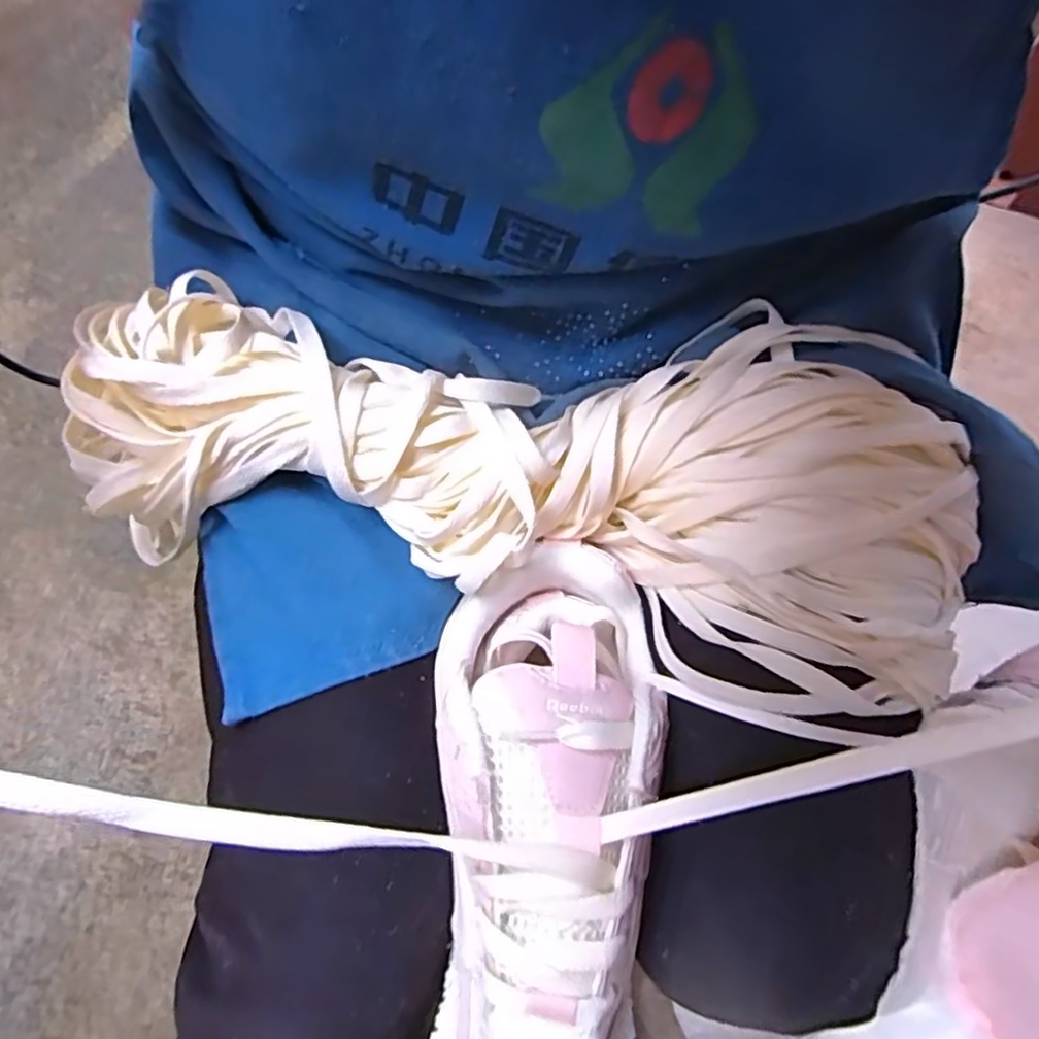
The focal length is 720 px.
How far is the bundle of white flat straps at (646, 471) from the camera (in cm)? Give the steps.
Opposite edges: (74, 327), (971, 564)
Real size ~ 36.0 cm
Size in the image = sqrt((971 - 74)**2 + (564 - 327)**2) = 928 px
Depth = focal length * real size / size in the image = 720 * 36.0 / 928 = 27.9 cm
